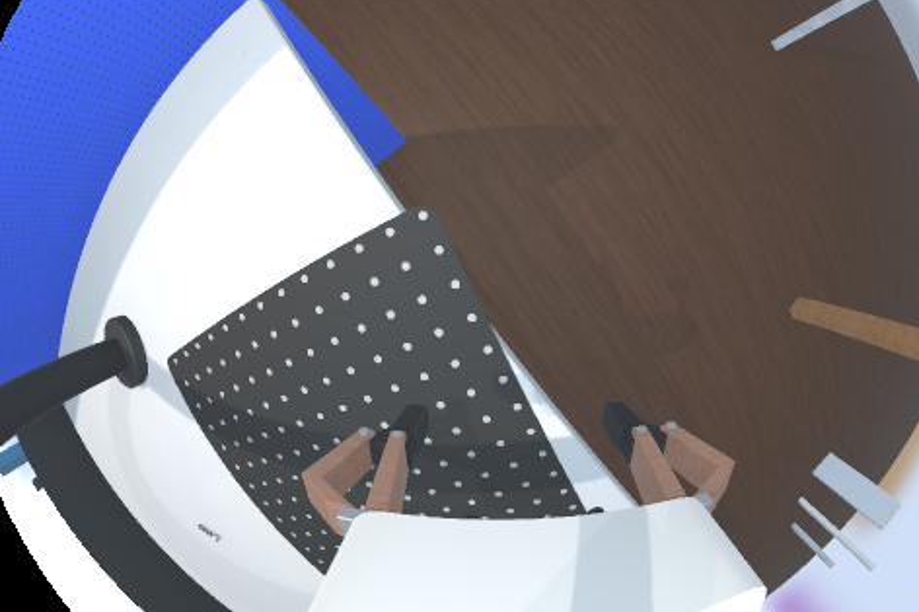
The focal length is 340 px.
Do you know how far the fingertips are from the point at (x=304, y=139)?
(a) 1143 mm (b) 248 mm (c) 533 mm (d) 2451 mm
Answer: (b) 248 mm
Check whether the point at (x=148, y=353) sits less than 300 mm away from the jaw tips.
(a) No (b) Yes
Answer: (a) No
in the cam frame, jaws up or down toward the point at (x=207, y=86)
(a) down (b) up
Answer: (b) up
Which way is the point at (x=207, y=86), left or right of the gripper jaws?
(a) left (b) right
Answer: (a) left
By how much should the gripper move forward to bring its tips level with the point at (x=207, y=86)?
(a) 34 mm (b) 133 mm (c) 68 mm
Answer: (c) 68 mm
